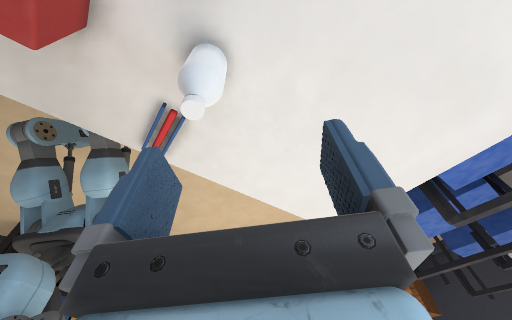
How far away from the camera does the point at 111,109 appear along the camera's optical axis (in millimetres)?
478

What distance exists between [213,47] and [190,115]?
0.579 ft

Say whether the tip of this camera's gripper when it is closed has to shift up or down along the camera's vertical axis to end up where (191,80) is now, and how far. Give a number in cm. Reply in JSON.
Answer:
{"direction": "up", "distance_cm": 11.5}

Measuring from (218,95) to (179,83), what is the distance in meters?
0.061

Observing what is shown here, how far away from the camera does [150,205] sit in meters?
0.106

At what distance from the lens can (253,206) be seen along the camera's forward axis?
2242 millimetres

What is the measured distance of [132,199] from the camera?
94 millimetres

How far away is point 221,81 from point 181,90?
0.064 meters

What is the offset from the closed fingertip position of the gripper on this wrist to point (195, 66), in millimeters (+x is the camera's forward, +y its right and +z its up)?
(182, -84, 139)

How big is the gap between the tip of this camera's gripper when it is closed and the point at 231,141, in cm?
43.1

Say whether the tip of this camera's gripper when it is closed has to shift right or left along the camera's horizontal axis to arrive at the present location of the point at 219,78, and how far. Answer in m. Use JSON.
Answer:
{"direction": "left", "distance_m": 0.051}

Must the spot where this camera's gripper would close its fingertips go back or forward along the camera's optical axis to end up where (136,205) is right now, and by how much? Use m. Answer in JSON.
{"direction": "back", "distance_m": 0.036}

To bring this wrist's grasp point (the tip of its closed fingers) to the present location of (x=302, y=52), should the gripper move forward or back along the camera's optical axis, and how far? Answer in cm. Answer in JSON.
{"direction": "forward", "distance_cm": 28.2}

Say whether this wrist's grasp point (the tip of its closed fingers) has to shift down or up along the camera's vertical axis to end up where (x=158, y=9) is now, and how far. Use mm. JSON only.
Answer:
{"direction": "up", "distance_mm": 255}

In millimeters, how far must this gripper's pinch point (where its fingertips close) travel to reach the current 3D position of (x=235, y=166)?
492

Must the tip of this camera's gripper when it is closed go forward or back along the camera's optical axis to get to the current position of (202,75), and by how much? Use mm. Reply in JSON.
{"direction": "forward", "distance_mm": 179}

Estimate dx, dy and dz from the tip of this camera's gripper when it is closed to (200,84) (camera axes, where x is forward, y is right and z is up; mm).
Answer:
(174, -74, 109)

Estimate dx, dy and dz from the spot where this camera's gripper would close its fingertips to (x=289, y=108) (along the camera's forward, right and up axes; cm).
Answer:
(36.5, 8.7, 12.1)

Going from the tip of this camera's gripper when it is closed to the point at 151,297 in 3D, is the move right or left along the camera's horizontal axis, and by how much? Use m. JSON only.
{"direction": "left", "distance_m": 0.021}

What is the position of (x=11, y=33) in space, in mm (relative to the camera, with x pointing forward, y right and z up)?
(267, -312, 162)
